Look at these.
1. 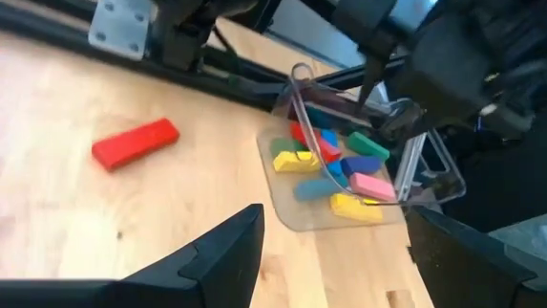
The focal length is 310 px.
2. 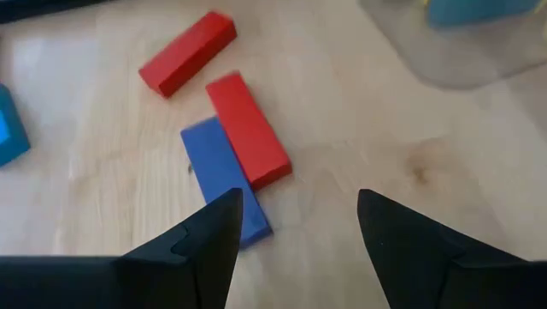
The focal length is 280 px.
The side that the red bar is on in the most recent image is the left.
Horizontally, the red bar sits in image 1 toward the left.
